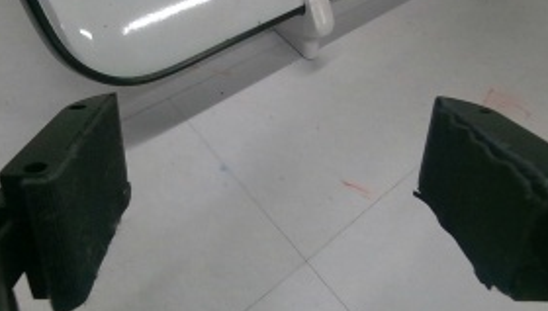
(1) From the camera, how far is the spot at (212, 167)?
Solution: about 6.8 inches
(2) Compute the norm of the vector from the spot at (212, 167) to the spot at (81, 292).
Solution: about 3.8 inches
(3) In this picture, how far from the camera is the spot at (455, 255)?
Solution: about 7.0 inches
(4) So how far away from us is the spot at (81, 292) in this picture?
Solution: about 3.1 inches
